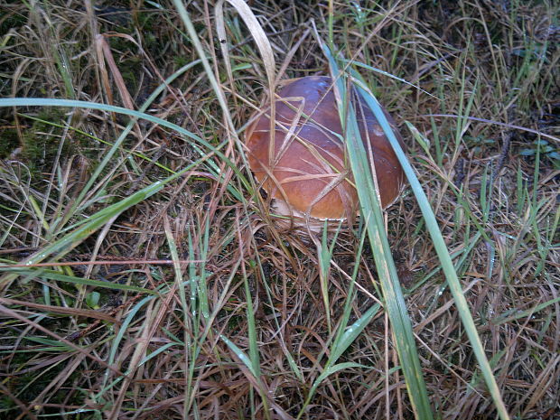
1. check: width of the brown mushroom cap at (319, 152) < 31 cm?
yes
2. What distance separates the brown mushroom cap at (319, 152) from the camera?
36.2 cm
